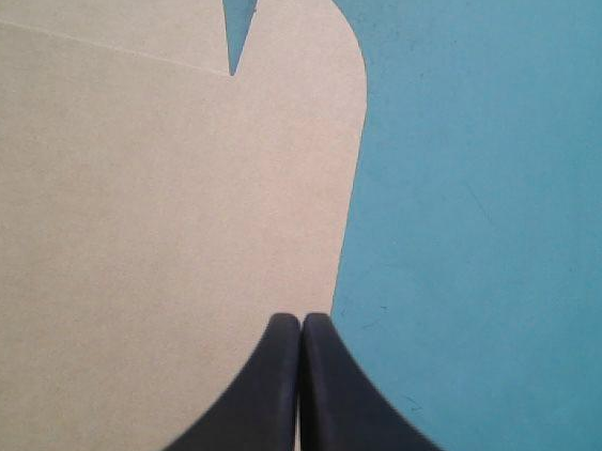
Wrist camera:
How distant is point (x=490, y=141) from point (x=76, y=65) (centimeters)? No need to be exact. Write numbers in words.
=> Thirty centimetres.
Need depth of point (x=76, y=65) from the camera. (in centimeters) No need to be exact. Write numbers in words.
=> Thirty-six centimetres.
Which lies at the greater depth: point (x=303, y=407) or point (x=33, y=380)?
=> Point (x=33, y=380).
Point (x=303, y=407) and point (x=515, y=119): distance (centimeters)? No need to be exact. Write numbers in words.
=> Thirty-six centimetres.
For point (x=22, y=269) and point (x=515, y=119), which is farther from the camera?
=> Point (x=515, y=119).
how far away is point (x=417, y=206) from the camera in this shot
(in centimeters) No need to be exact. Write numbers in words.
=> Thirty-seven centimetres.
